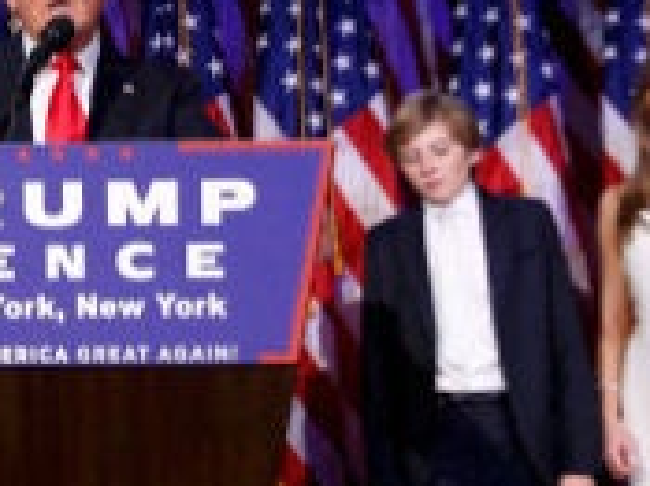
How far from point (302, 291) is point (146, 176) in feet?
0.69

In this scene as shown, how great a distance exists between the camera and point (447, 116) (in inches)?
163

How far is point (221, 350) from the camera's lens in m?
2.10

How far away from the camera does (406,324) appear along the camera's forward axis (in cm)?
408

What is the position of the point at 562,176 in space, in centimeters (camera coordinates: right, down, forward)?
(63, -18, 531)

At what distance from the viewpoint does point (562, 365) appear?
4.05 m

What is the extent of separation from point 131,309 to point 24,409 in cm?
16

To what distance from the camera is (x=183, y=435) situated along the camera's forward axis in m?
2.13

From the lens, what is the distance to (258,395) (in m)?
2.12

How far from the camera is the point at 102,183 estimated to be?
2.11 meters

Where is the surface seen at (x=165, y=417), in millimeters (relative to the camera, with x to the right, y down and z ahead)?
(-174, 191, 2121)

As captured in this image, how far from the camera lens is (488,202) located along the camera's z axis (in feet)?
13.7

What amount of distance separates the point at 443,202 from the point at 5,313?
217 cm

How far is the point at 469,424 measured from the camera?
4.01 metres

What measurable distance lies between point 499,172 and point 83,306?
3.22 m

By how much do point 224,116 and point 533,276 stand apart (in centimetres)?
135

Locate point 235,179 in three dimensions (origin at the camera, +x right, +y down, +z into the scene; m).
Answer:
(-0.10, -0.07, 2.13)
